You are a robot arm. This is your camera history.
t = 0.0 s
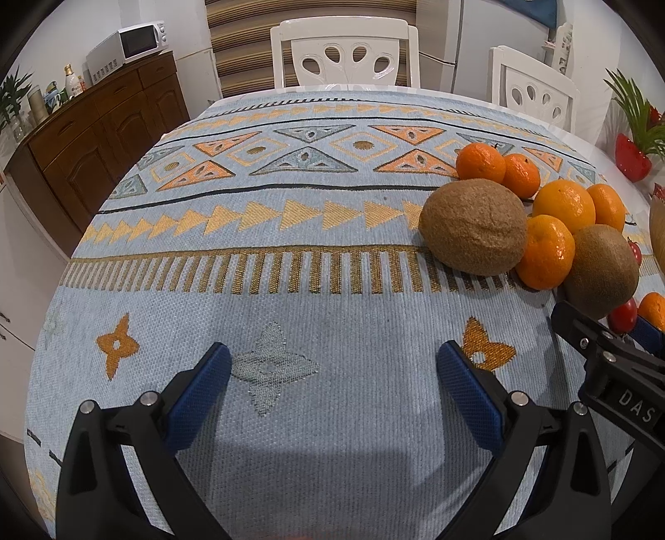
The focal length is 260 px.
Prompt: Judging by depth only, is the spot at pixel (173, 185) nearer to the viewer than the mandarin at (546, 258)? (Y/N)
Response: N

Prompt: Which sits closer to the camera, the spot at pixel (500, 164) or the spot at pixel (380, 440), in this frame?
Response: The spot at pixel (380, 440)

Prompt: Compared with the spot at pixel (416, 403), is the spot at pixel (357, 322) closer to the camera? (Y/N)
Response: N

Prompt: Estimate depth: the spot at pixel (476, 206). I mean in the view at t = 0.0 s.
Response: 107 millimetres

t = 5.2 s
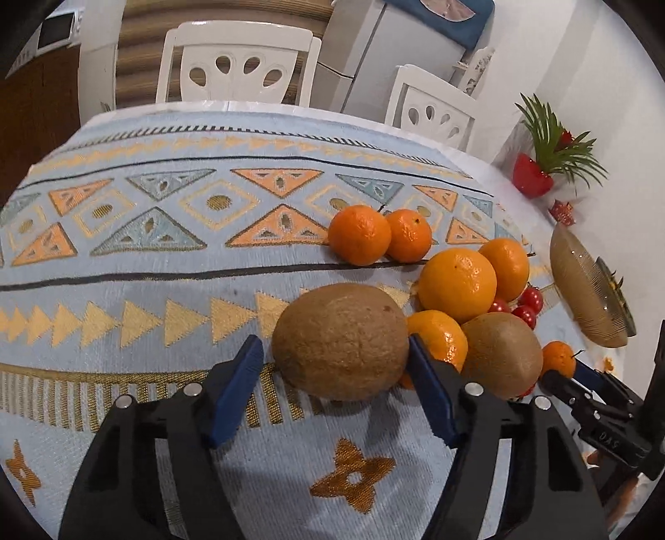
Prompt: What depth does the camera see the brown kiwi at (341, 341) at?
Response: 96 millimetres

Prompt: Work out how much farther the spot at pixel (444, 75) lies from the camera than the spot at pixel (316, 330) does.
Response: 767 millimetres

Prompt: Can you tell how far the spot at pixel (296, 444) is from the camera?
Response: 101 millimetres

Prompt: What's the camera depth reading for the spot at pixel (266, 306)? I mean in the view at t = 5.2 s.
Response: 141 millimetres

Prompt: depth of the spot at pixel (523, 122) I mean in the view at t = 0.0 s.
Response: 331 millimetres

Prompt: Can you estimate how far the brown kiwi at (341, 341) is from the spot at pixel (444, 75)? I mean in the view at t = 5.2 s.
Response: 1355 millimetres

